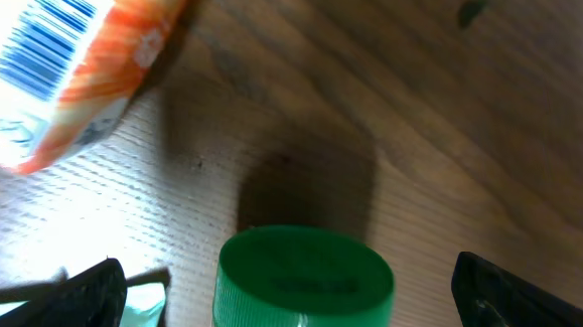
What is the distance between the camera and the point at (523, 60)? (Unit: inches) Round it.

About 7 inches.

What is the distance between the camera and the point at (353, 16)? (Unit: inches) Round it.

About 6 inches.

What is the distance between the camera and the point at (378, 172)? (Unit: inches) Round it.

About 6 inches.

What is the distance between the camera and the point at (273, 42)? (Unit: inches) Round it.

About 5 inches.

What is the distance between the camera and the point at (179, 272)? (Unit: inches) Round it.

About 6 inches.

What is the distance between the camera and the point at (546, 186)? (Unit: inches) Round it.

About 8 inches.

